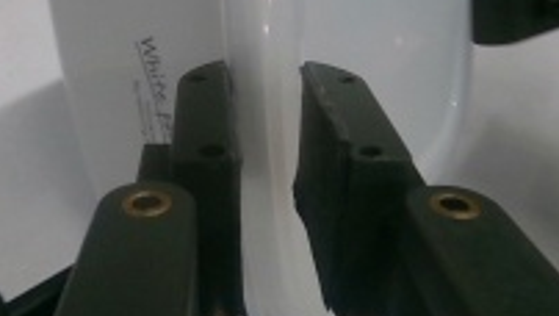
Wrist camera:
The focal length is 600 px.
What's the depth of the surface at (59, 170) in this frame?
It's roughly 16.8 centimetres from the lens.

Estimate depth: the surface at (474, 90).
It's roughly 32.6 centimetres from the lens.

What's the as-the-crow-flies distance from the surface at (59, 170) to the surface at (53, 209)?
~1.2 centimetres

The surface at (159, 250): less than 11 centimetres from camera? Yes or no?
Yes.

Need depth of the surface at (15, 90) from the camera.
Looks like 17.1 centimetres.

